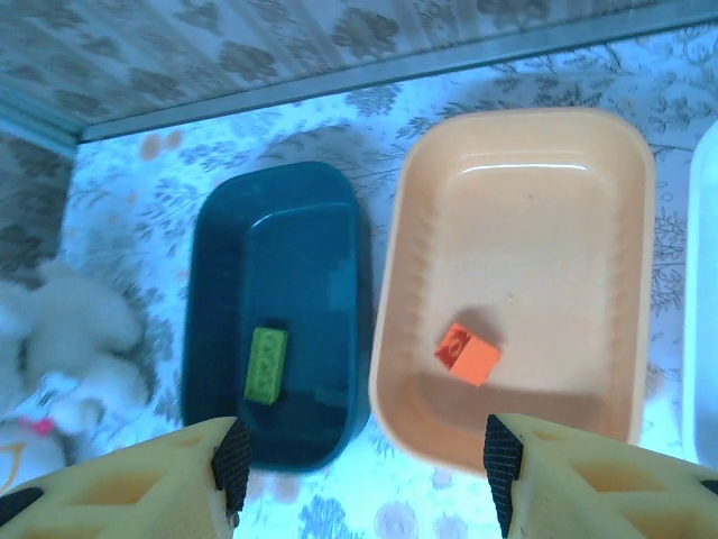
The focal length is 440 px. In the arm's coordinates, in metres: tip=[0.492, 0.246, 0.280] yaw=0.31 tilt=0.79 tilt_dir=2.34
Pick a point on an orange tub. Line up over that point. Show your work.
Orange tub: at (539, 225)
Spot straight below the gripper: (508, 395)
Gap right in the picture: about 0.036 m
Gap up in the picture: about 0.127 m
Picture right, in the arm's axes = (cos(yaw), sin(yaw)) = (cos(0.31), sin(0.31)) = (0.952, 0.305)
Picture up, in the arm's axes = (-sin(yaw), cos(yaw)) = (-0.305, 0.952)
Move = gap right * picture right + gap up * picture up = 0.036 * (0.952, 0.305) + 0.127 * (-0.305, 0.952) = (-0.004, 0.132) m
Target = tip + move = (0.492, 0.246) + (-0.004, 0.132) = (0.488, 0.378) m
Length of the move = sqrt((-0.004)^2 + 0.132^2) = 0.132 m
Lined up already (within 0.02 m)? 0.132 >= 0.02, so no
